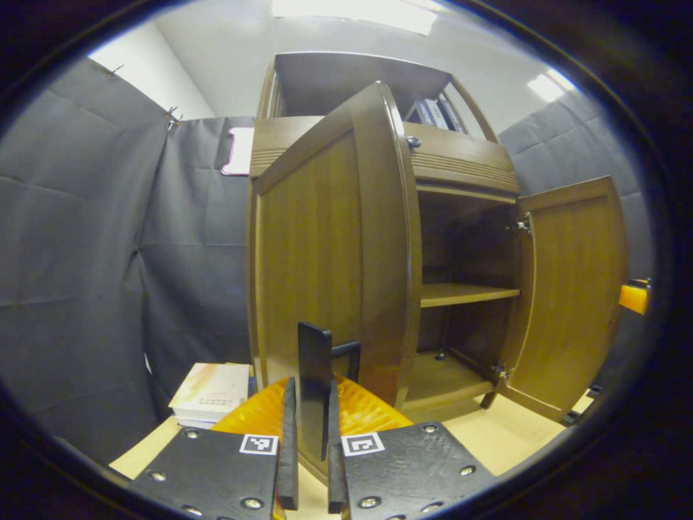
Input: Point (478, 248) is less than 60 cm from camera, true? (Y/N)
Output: Y
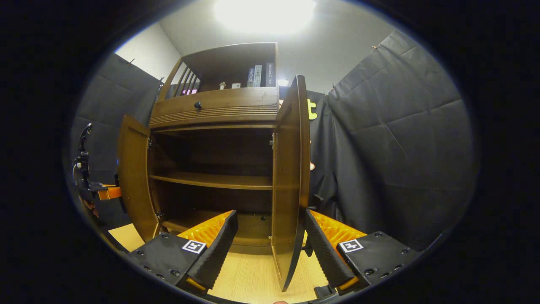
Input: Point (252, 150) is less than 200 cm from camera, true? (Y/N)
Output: Y
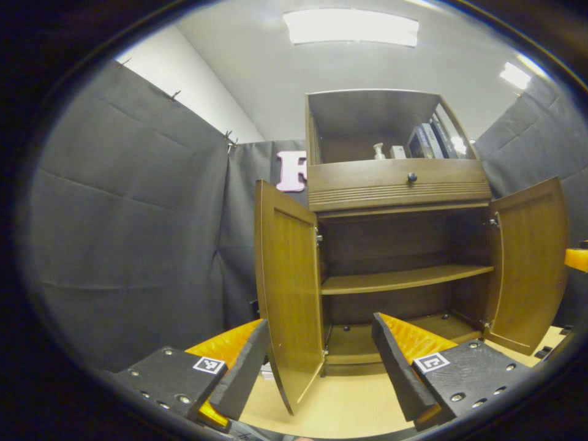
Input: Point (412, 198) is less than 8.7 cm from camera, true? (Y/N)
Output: N
